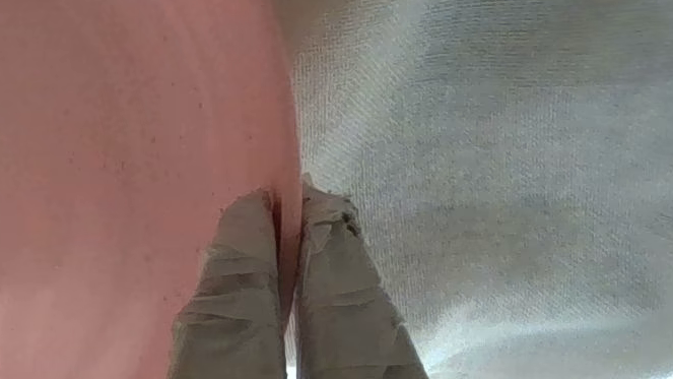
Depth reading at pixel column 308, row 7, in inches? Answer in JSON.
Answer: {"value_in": 5.6}
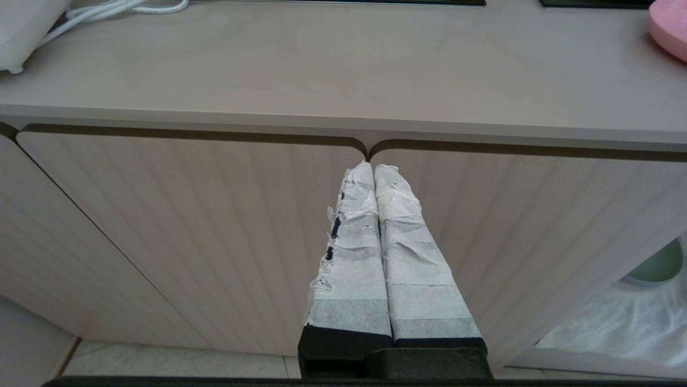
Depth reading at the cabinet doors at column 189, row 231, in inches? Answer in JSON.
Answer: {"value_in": 20.3}
